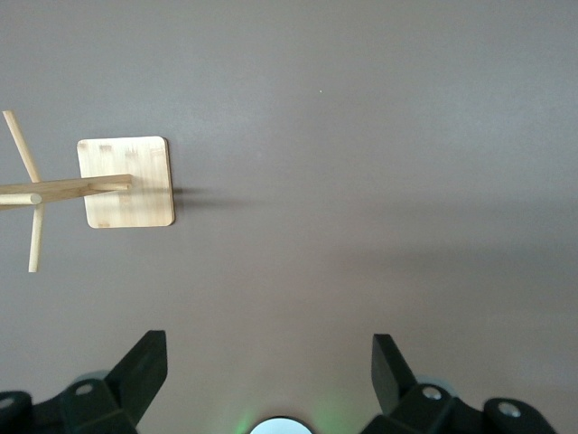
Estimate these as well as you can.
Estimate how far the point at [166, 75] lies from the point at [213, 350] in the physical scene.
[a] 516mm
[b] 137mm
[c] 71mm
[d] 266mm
[a] 516mm
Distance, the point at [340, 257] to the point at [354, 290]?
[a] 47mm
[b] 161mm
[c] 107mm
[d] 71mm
[d] 71mm
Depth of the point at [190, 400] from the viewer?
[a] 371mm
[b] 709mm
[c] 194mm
[b] 709mm
